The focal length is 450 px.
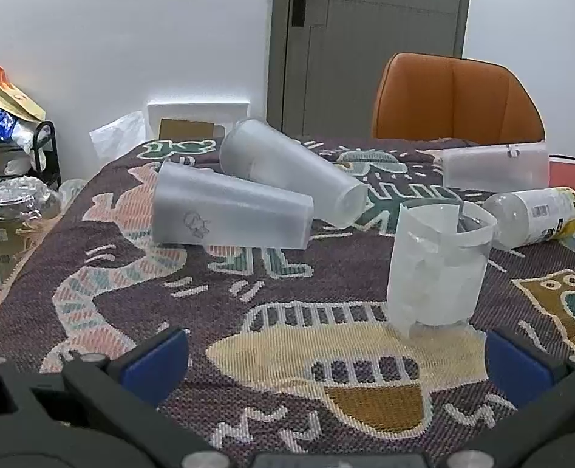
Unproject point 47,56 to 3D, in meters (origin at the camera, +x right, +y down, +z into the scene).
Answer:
(-1.082, -0.763, 1.682)

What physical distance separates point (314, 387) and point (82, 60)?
189.7 cm

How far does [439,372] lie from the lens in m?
0.30

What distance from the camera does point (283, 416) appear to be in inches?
10.41

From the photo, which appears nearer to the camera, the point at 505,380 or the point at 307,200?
the point at 505,380

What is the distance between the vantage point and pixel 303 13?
172.6 cm

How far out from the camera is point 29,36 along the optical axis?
1.62 meters

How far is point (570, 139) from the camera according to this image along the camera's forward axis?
118.4 cm

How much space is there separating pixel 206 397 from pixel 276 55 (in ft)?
5.74

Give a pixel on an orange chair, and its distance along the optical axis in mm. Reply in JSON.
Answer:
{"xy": [456, 100], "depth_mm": 1029}

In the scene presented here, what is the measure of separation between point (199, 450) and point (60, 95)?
82.01 inches

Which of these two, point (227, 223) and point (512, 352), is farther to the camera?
point (227, 223)

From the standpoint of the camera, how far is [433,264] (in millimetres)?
288

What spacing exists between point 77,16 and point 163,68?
0.47 metres

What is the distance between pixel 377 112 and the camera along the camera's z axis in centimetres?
94.8

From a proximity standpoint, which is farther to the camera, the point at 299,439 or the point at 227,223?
the point at 227,223

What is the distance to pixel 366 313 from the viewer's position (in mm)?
358

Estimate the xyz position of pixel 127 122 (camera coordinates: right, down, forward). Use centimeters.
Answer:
(-65.6, -44.4, 172.0)

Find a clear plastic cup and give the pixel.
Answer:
(438, 270)
